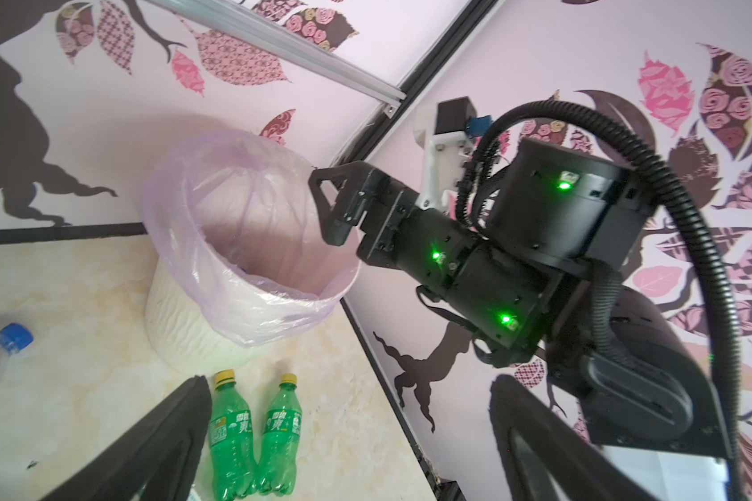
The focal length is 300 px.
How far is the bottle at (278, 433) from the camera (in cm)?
48.0
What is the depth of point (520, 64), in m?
0.561
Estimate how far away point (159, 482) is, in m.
0.077
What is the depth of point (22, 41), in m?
0.330
